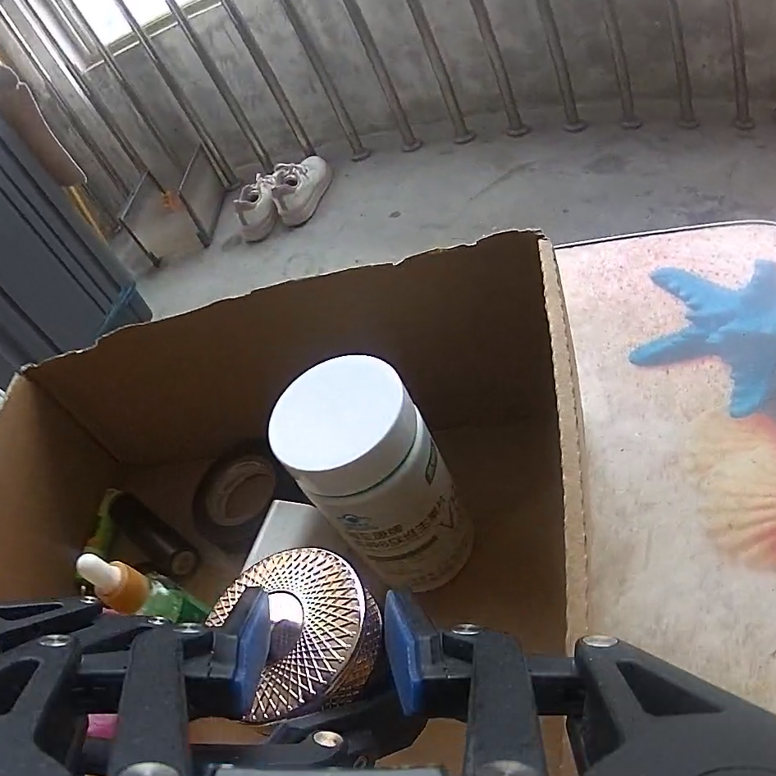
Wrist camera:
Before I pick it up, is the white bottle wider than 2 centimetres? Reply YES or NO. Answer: YES.
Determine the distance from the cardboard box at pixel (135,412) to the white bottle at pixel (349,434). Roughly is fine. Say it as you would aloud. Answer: Nineteen centimetres.
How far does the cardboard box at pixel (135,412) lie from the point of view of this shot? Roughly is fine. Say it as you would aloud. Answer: Thirty-four centimetres.
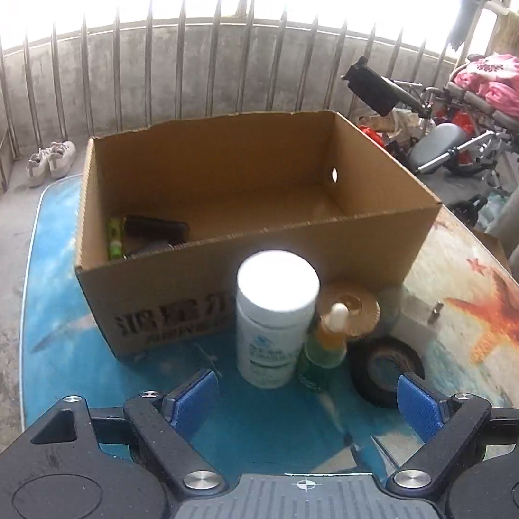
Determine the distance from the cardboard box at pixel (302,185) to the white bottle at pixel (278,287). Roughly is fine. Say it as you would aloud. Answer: Thirty centimetres.
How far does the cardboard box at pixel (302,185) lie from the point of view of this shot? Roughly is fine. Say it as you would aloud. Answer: Forty-seven centimetres.
